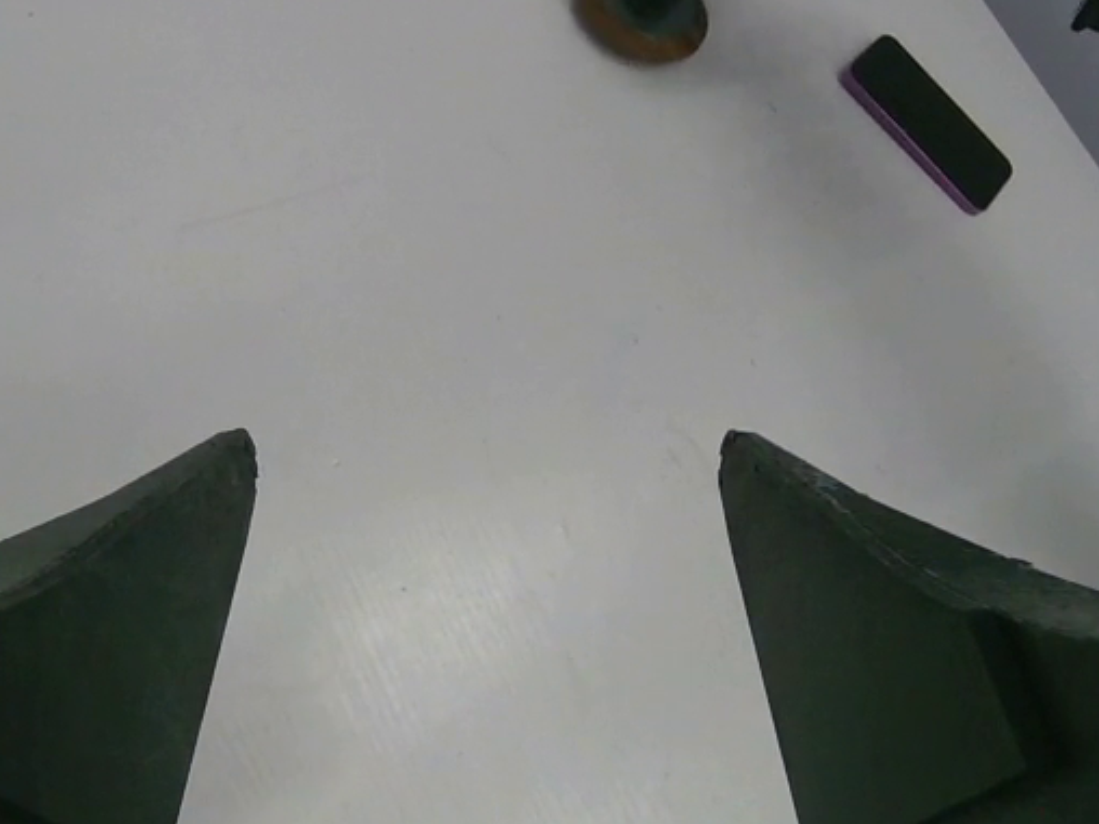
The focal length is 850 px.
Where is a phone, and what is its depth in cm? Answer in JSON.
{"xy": [888, 81], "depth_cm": 62.6}
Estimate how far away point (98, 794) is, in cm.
9.2
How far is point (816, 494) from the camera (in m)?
0.110
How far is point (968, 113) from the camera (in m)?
0.656
